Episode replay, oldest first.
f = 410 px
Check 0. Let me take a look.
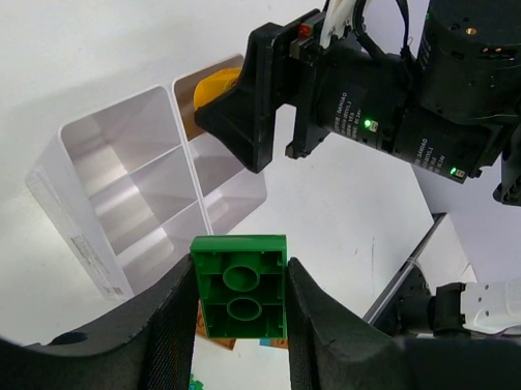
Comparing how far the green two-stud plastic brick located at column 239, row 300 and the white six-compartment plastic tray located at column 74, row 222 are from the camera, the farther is the white six-compartment plastic tray.
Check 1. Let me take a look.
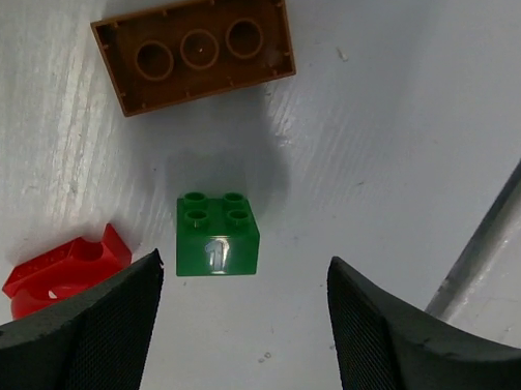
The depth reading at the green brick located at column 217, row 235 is 15 cm.
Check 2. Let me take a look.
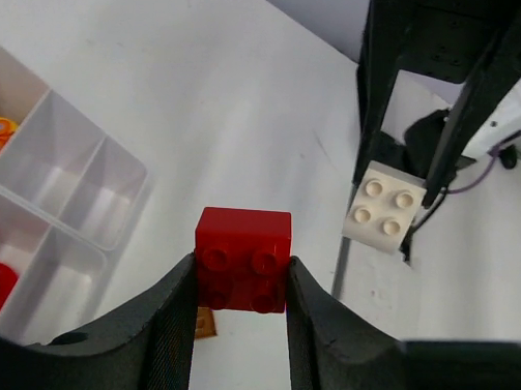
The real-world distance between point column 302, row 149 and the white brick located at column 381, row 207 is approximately 39 cm.
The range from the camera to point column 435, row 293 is 61 cm.
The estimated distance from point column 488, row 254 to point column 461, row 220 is 8 cm.
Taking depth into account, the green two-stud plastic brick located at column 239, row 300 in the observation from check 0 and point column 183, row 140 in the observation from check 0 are 22 cm apart.
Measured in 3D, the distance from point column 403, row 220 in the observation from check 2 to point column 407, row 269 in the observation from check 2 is 42 cm.
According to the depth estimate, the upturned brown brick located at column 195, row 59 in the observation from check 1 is 14 cm from the camera.
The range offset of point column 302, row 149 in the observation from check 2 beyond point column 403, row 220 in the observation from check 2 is 38 cm.
